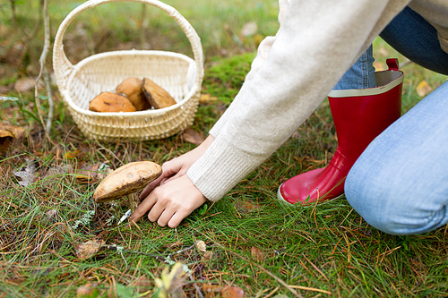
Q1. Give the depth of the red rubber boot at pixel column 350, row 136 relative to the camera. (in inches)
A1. approx. 27.8 in

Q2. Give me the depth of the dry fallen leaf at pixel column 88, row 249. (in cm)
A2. approx. 61.6 cm

